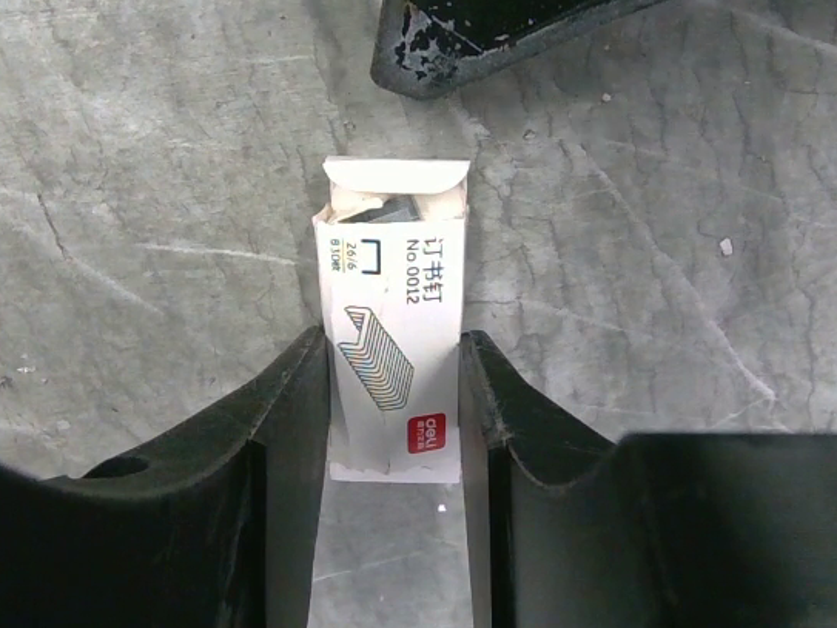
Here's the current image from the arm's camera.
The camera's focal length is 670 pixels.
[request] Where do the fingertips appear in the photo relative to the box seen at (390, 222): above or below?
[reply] below
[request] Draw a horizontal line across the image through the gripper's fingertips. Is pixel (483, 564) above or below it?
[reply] below
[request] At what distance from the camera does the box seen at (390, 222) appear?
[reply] 12.8 cm
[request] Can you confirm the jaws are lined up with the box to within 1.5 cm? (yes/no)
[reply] no
